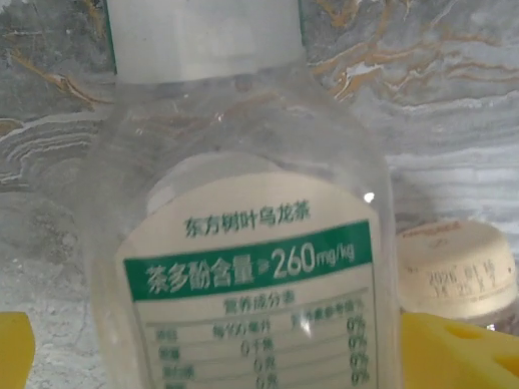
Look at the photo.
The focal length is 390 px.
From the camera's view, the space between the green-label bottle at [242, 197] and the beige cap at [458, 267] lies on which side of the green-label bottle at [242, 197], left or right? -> right
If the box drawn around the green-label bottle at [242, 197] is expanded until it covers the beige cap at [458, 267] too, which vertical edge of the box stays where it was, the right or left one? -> left
